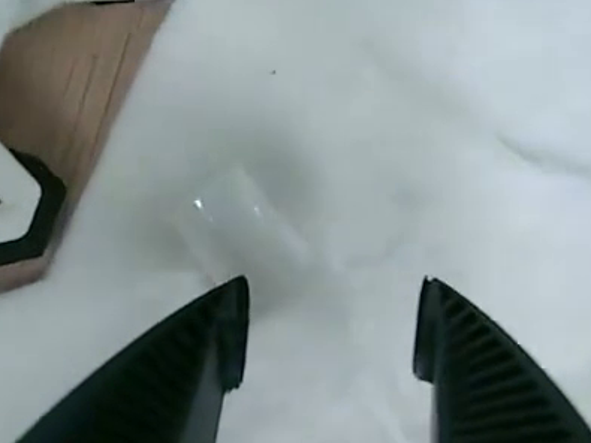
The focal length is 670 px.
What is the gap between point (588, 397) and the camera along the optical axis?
0.603 feet

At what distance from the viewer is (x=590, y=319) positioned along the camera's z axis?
182mm

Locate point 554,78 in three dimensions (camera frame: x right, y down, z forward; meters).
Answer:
(0.067, -0.037, 0.172)

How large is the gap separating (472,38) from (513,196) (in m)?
0.042

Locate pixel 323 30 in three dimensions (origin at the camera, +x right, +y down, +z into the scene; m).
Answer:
(0.007, -0.045, 0.158)

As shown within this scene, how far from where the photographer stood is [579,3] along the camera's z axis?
6.78 inches

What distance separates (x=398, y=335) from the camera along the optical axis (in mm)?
165

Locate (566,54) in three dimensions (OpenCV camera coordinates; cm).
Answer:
(7.1, -4.4, 17.2)

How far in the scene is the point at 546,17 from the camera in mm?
169

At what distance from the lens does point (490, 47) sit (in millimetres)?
166

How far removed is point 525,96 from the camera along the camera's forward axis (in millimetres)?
170

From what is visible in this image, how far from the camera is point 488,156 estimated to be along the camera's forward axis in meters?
0.168

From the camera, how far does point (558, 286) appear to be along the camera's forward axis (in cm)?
17.7

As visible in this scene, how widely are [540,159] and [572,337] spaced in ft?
0.159
